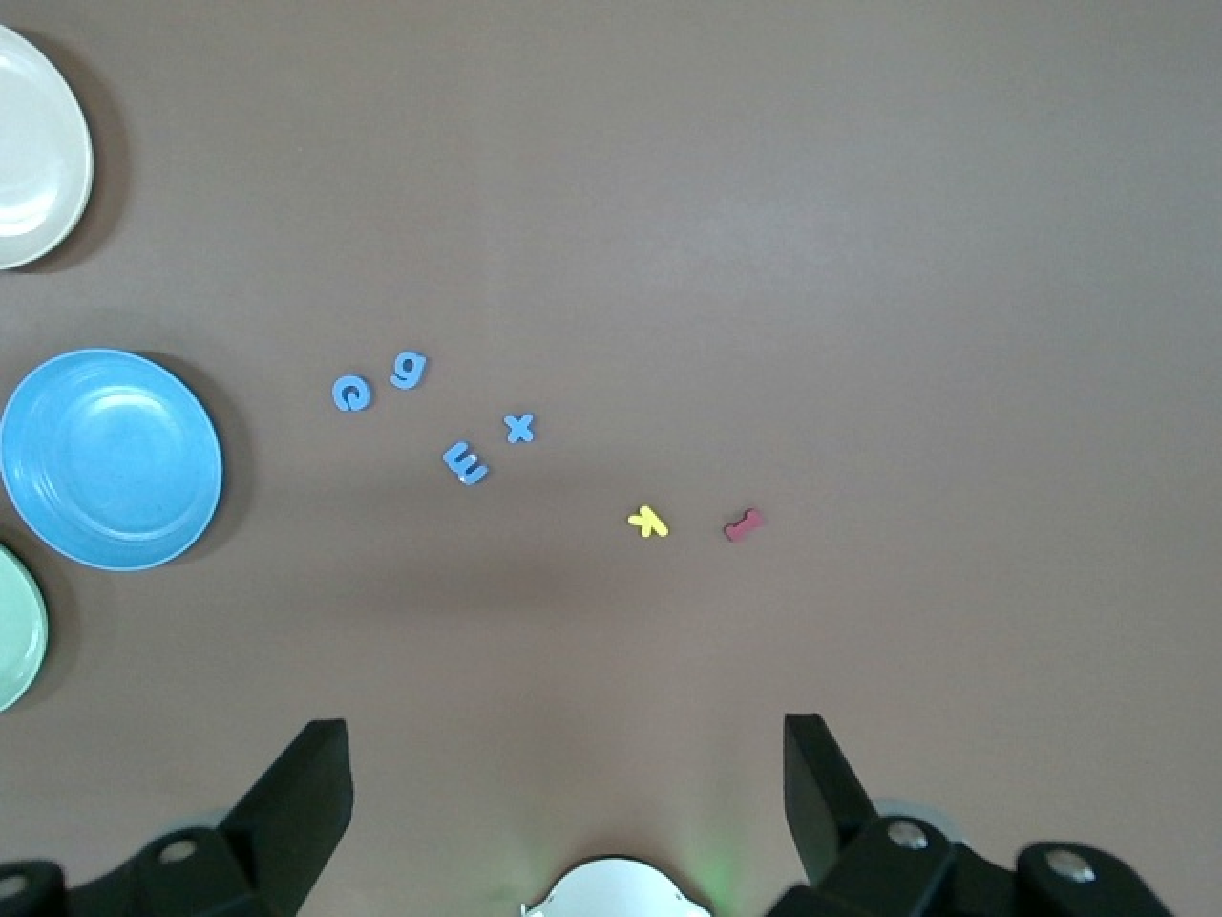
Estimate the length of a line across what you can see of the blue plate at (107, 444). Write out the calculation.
Real size ≈ 19.9 cm
Edges: (110, 350), (110, 570)
Size in the image = 570 - 350 = 220 px
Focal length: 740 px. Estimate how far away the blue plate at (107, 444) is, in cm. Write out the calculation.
Distance from the camera = focal length * real size / size in the image = 740 * 19.9 / 220 = 66.9 cm
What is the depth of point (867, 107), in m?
0.605
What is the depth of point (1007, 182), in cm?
61.2
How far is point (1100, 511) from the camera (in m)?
0.656
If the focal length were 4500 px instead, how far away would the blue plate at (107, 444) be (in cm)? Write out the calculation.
Distance from the camera = focal length * real size / size in the image = 4500 * 19.9 / 220 = 407.0 cm
